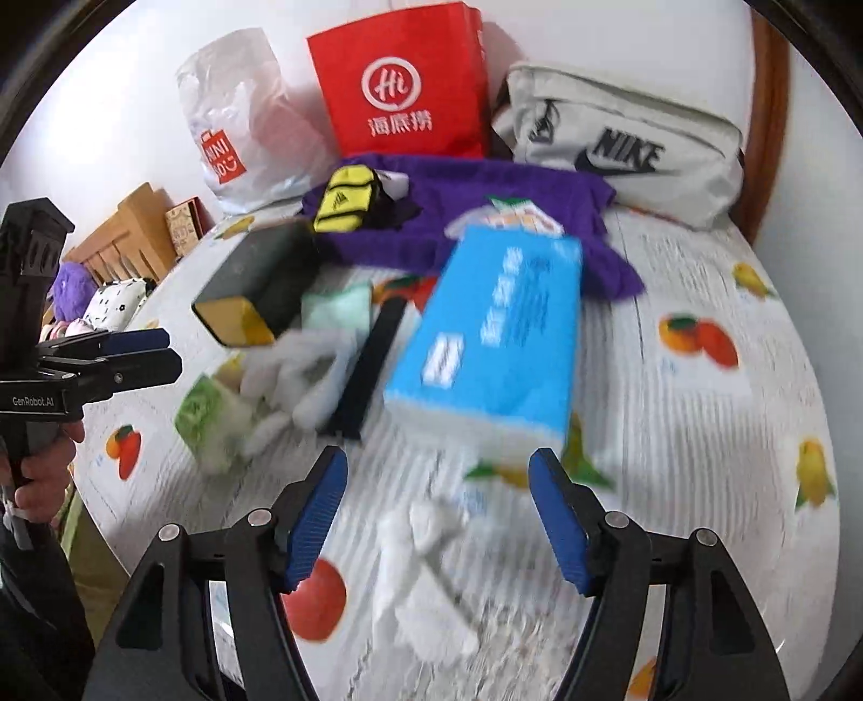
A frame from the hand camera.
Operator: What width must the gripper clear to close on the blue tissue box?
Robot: Roughly 3.3 inches.
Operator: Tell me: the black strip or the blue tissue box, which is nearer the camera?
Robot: The blue tissue box.
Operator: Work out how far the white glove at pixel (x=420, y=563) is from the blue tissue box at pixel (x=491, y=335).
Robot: Roughly 4.9 inches.
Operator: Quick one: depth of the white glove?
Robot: Roughly 6.0 inches.
